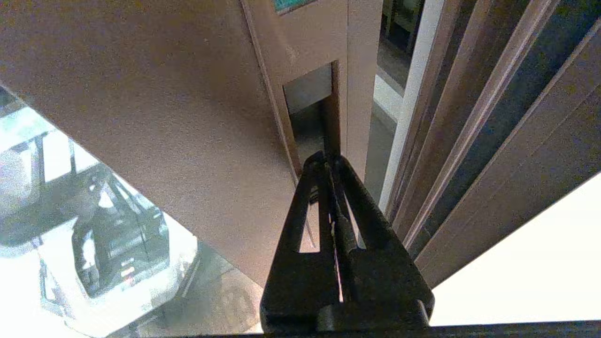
* **the surface at 425,194 depth (from camera):** 13.8 inches.
* **the surface at 406,229 camera distance:** 16.9 inches.
* **farther from lens, the surface at 462,87 or the surface at 431,187:** The surface at 431,187.
* **the surface at 425,194 ↔ the surface at 462,87 distance:** 6.1 inches.
